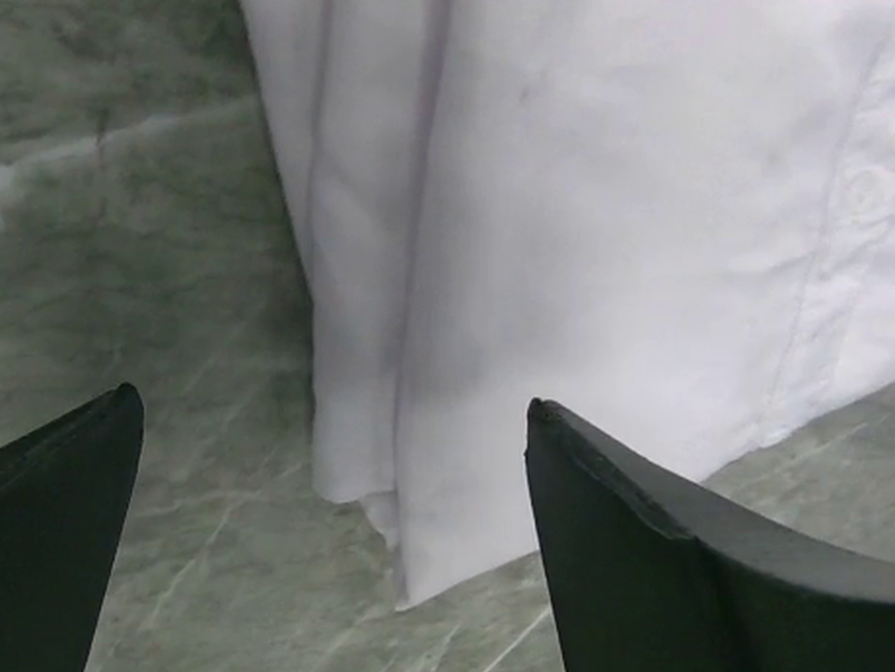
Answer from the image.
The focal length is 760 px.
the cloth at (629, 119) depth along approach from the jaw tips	0.052 metres
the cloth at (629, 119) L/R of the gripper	Right
